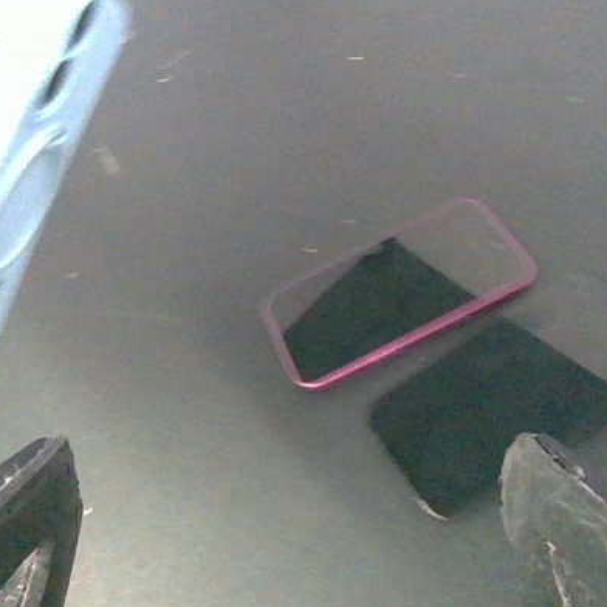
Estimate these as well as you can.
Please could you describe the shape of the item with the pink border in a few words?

A rectangle with rounded corners

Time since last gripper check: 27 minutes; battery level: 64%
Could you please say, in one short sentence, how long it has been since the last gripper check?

It has been 27 minutes since the last gripper check.

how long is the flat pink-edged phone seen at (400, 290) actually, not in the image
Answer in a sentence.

Physically, the flat pink-edged phone seen at (400, 290) is about 15.7 cm in length.

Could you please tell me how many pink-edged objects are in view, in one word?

One

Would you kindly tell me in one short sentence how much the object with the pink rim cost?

I'm afraid the photo can't tell me its price.

